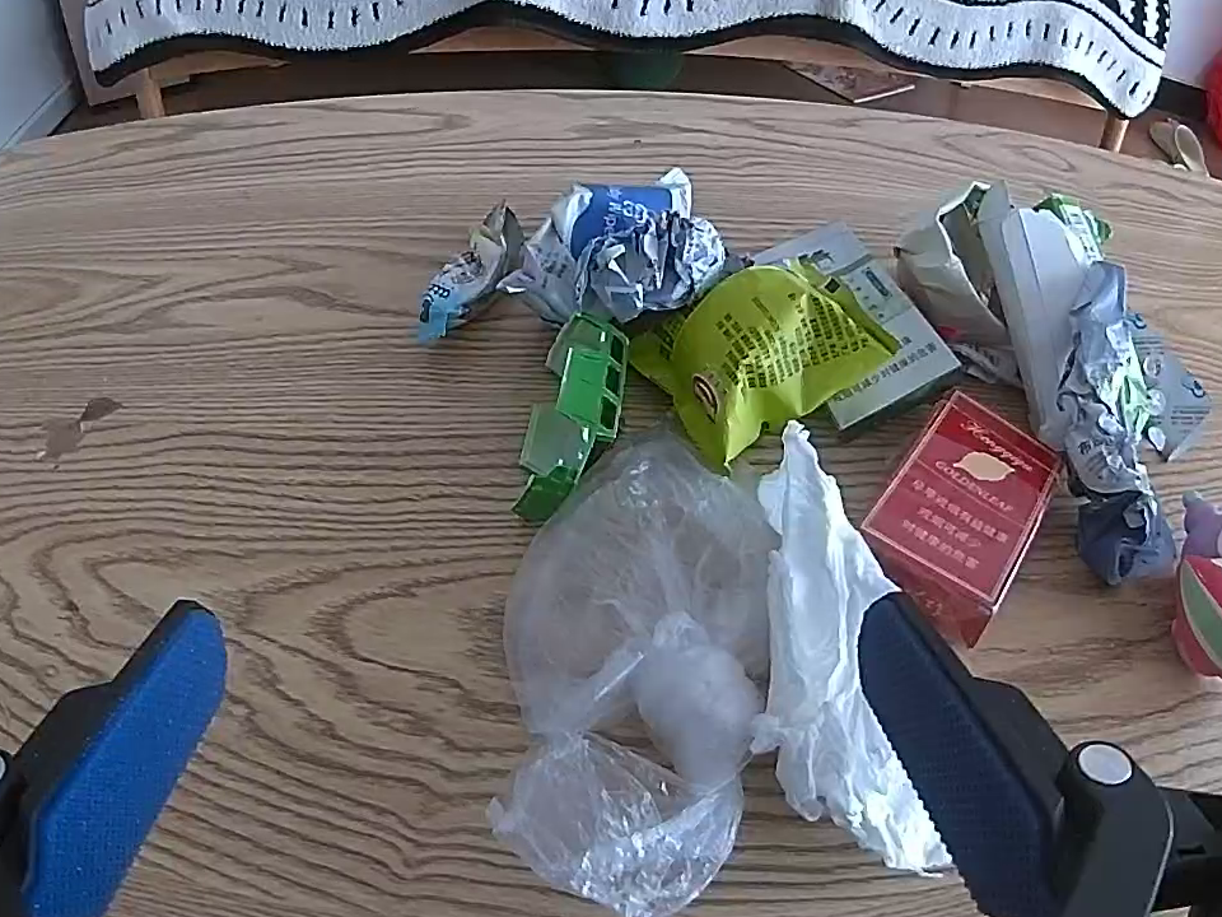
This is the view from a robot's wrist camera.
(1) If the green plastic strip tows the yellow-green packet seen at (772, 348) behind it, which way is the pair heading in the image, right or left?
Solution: Left
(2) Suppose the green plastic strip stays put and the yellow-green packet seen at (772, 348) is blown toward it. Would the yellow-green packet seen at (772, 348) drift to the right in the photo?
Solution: No
